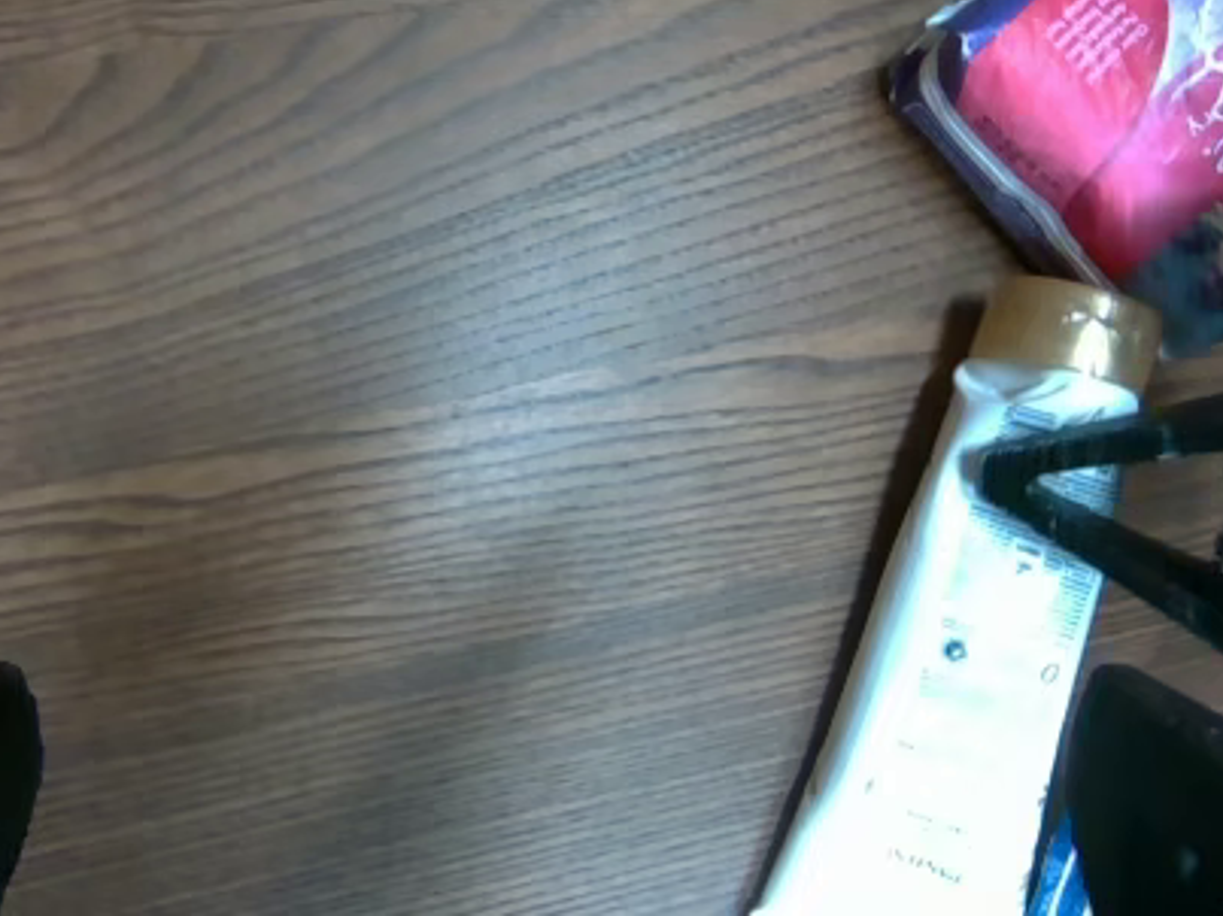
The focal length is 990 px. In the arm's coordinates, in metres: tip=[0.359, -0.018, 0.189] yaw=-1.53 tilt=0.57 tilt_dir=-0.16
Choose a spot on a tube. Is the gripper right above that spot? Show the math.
Tube: pixel (911, 838)
Spot straight below the gripper: (446, 553)
Error right in the image ~ 0.133 m
Error up in the image ~ -0.080 m
Image right, in the arm's axes = (cos(yaw), sin(yaw)) = (cos(-1.53), sin(-1.53)) = (0.041, -0.999)
Image up, in the arm's axes = (-sin(yaw), cos(yaw)) = (0.999, 0.041)
Move = error right * image right + error up * image up = 0.133 * (0.041, -0.999) + (-0.080) * (0.999, 0.041) = (-0.074, -0.136) m
Target = tip + move = (0.359, -0.018) + (-0.074, -0.136) = (0.285, -0.154) m
Length of the move = sqrt((-0.074)**2 + (-0.136)**2) = 0.155 m
Lined up (within 0.02 m)? 0.155 >= 0.02, so no
